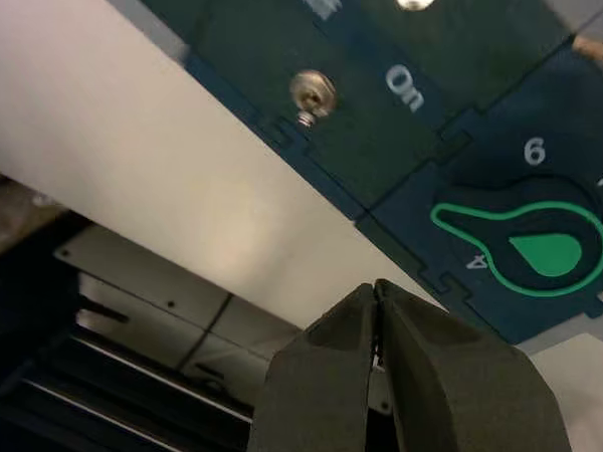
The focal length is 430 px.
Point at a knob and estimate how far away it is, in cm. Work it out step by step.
Pixel: (532, 247)
Edge pixels: (515, 184), (528, 295)
Apparent span = √((528 - 515)² + (295 - 184)²) = 112 px
Real span ≈ 4.3 cm
Depth = focal length × real span / apparent span = 430 × 4.3 / 112 = 16.5 cm
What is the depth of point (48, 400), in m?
0.371
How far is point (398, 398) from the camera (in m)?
0.112
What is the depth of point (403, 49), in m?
0.151
